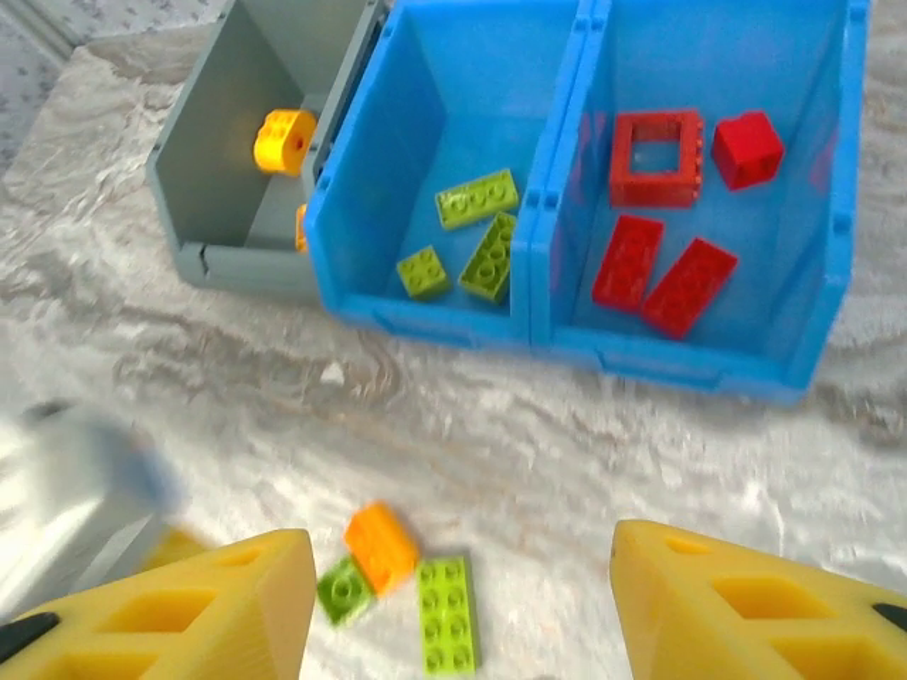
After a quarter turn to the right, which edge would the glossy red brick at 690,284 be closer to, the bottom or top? bottom
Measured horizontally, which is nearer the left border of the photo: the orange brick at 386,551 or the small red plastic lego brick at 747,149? the orange brick
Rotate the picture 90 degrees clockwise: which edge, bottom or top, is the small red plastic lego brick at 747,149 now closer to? bottom
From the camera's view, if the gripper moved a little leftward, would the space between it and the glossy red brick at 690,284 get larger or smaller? larger
